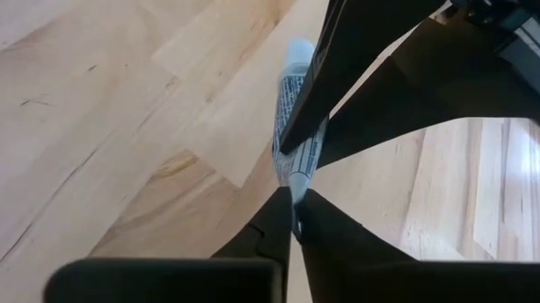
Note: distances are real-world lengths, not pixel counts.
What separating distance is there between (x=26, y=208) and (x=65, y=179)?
0.062 ft

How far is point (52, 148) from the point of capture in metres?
0.142

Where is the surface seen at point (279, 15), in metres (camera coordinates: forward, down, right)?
(0.248, -0.114, 0.008)

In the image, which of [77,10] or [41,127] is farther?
[77,10]

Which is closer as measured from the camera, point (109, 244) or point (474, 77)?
point (474, 77)

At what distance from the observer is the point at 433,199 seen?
279mm

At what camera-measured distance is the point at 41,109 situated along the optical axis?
144 millimetres

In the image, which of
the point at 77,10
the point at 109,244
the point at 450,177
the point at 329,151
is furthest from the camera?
the point at 450,177

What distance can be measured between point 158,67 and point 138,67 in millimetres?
12

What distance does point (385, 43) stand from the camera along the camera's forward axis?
83 millimetres

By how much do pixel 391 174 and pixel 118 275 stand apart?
0.256 m

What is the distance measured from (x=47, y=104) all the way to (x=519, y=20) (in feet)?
0.629

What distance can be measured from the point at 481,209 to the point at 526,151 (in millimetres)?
192

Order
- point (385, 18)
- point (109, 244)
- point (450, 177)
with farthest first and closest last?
point (450, 177)
point (109, 244)
point (385, 18)

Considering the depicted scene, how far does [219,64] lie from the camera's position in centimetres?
20.4

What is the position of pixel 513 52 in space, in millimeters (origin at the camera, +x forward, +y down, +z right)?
(81, -28, 68)

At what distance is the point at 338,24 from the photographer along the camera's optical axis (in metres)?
0.084

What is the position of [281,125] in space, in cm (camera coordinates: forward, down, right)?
(12.6, -1.1, 0.5)

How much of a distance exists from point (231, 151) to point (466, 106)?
131 millimetres

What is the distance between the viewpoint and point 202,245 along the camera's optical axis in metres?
0.163

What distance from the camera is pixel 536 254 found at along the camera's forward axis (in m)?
0.347

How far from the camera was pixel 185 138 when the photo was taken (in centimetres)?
17.6
